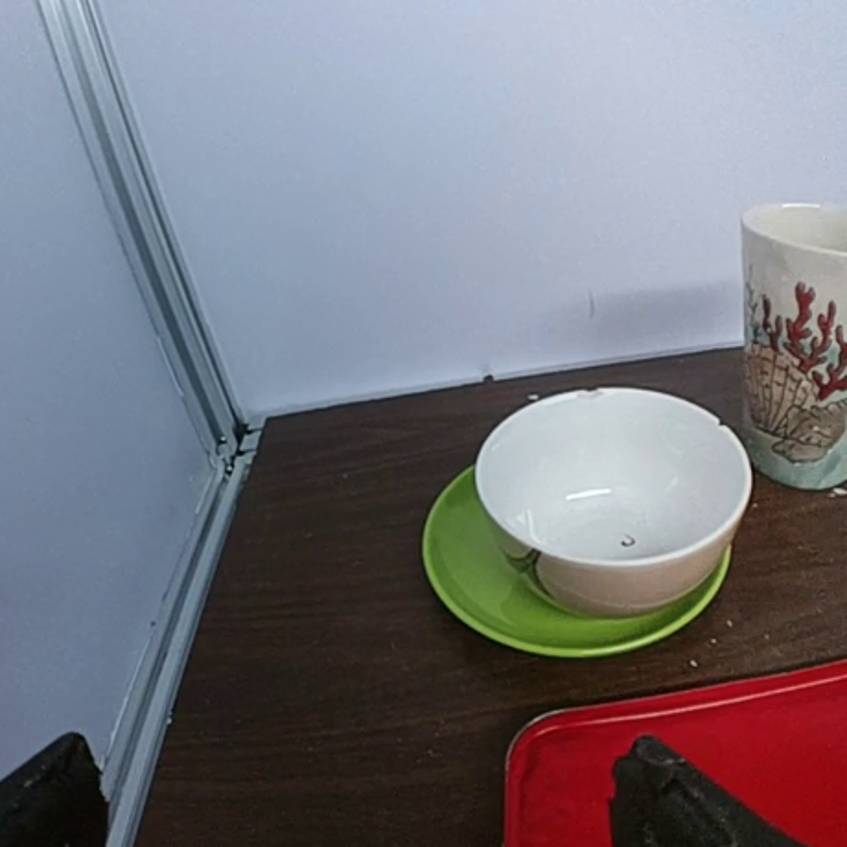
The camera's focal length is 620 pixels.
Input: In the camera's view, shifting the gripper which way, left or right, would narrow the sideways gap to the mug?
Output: right
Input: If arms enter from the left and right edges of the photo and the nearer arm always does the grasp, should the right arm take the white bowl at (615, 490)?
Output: yes
